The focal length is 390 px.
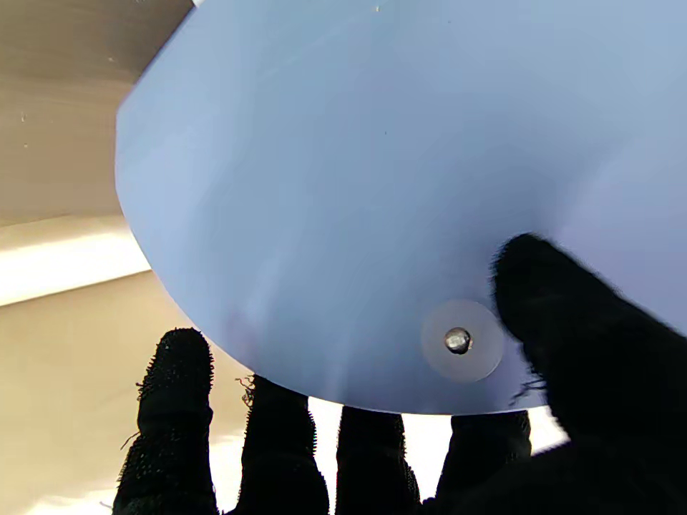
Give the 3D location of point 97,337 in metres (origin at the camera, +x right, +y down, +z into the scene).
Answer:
(-0.261, 0.085, 0.428)

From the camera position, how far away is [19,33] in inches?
7.31

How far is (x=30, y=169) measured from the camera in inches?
12.20

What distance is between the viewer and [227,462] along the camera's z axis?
17.15 inches

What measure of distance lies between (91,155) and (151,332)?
21.7cm

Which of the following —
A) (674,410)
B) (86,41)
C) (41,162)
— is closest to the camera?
(674,410)

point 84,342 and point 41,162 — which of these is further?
point 84,342

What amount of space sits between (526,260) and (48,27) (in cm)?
22.9

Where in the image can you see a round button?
(459, 341)

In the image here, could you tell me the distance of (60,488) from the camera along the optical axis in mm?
378

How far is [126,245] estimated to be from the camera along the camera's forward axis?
46.5 cm

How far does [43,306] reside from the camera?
417 millimetres

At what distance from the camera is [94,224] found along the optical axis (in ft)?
1.441

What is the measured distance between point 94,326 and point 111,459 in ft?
0.446

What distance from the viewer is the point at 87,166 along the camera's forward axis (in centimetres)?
32.1

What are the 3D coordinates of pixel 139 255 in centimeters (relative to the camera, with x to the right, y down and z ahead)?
(-23.8, -0.2, 46.9)

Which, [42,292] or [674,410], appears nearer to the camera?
[674,410]

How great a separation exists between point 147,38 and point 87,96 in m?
0.065
